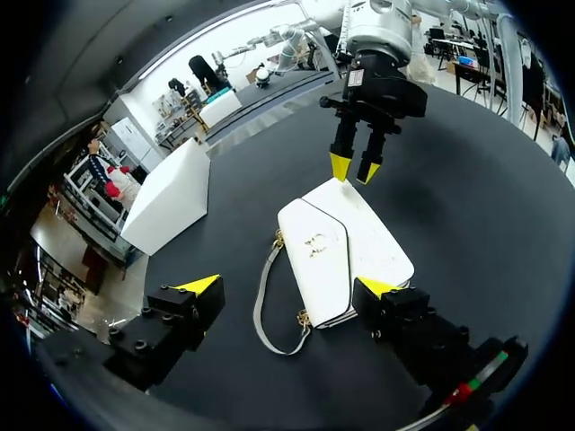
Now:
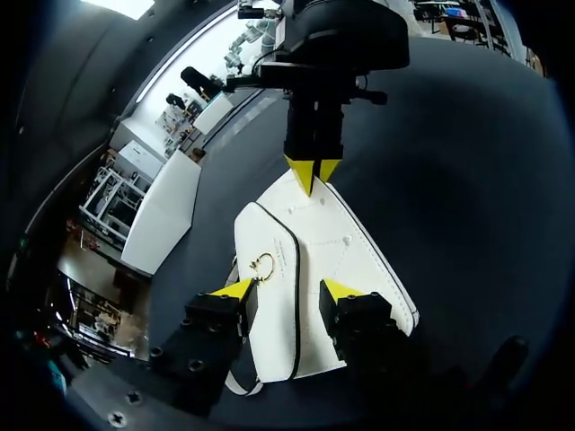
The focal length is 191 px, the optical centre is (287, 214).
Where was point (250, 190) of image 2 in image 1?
[277, 190]
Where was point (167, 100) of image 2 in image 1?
[169, 83]
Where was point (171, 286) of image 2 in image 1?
[179, 267]
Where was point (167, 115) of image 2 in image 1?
[165, 99]
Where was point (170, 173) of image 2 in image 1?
[187, 159]
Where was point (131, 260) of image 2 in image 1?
[132, 238]
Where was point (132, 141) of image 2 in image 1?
[126, 118]
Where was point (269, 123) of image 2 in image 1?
[289, 134]
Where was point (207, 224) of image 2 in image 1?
[227, 212]
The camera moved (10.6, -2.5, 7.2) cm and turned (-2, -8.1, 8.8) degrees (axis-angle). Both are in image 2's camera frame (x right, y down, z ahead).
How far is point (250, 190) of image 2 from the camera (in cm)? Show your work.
Same point in image 1: (277, 190)
Lens distortion: small
Without the rotation = (277, 190) rotated by (2, 8.1, -8.8) degrees = (300, 183)
Shift in x = 300 - 250 = 50 px
Pixels from centre = 300 - 287 = 13 px
Depth = (focal length · move right - pixels from centre · move ahead) / shift = (191 · 10.6 - 13 · 7.2) / 50 = (2024.6 - 93.6) / 50 = 1931 / 50 = 38.6 cm
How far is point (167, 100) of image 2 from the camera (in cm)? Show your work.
Same point in image 1: (169, 83)
Lens distortion: too large to triangulate
Depth by eye ≈ 363.0 cm
